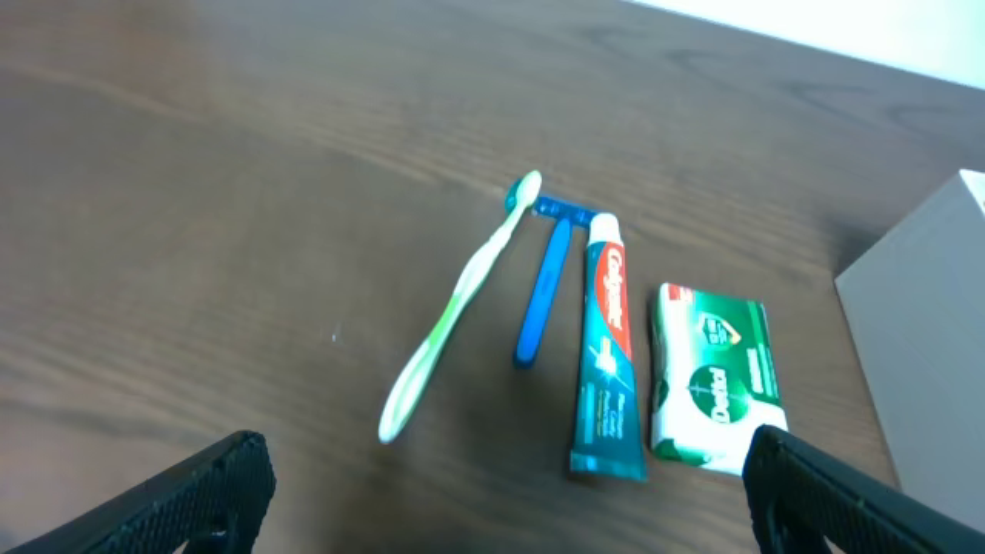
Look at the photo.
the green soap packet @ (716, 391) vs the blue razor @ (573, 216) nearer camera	the green soap packet
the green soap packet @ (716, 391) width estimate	0.055 meters
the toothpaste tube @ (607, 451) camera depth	0.218 meters
